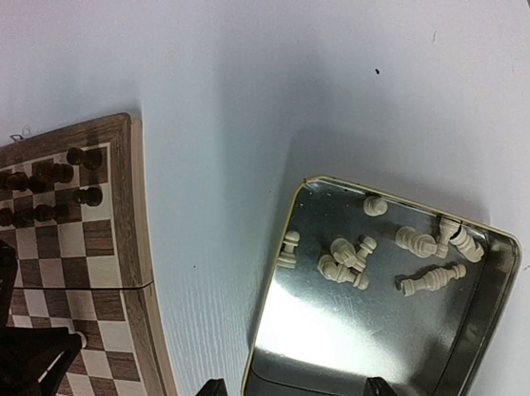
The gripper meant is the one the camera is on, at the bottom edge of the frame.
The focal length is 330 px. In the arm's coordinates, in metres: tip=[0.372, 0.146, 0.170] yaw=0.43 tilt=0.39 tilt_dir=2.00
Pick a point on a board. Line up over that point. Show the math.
Board: pixel (86, 279)
Where the gripper would land: (295, 277)
Error right in the picture ≈ -0.182 m
Error up in the picture ≈ 0.000 m
Picture right, in the arm's axes = (cos(yaw), sin(yaw)) = (cos(0.43), sin(0.43)) = (0.909, 0.417)
Picture up, in the arm's axes = (-sin(yaw), cos(yaw)) = (-0.417, 0.909)
Move = error right × picture right + error up × picture up = -0.182 × (0.909, 0.417) + 0.000 × (-0.417, 0.909) = (-0.165, -0.076) m
Goal = tip + move = (0.372, 0.146) + (-0.165, -0.076) = (0.207, 0.070) m
Length of the move = √((-0.165)² + (-0.076)²) = 0.182 m
Lined up before moving (within 0.02 m)? 0.182 ≥ 0.02, so no
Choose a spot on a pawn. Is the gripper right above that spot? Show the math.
Pawn: pixel (89, 197)
Where the gripper would land: (295, 277)
Error right in the picture ≈ -0.162 m
Error up in the picture ≈ 0.070 m
Picture right, in the arm's axes = (cos(yaw), sin(yaw)) = (cos(0.43), sin(0.43)) = (0.909, 0.417)
Picture up, in the arm's axes = (-sin(yaw), cos(yaw)) = (-0.417, 0.909)
Move = error right × picture right + error up × picture up = -0.162 × (0.909, 0.417) + 0.070 × (-0.417, 0.909) = (-0.176, -0.004) m
Goal = tip + move = (0.372, 0.146) + (-0.176, -0.004) = (0.196, 0.142) m
Length of the move = √((-0.176)² + (-0.004)²) = 0.176 m
Lined up (within 0.02 m)? 0.176 ≥ 0.02, so no
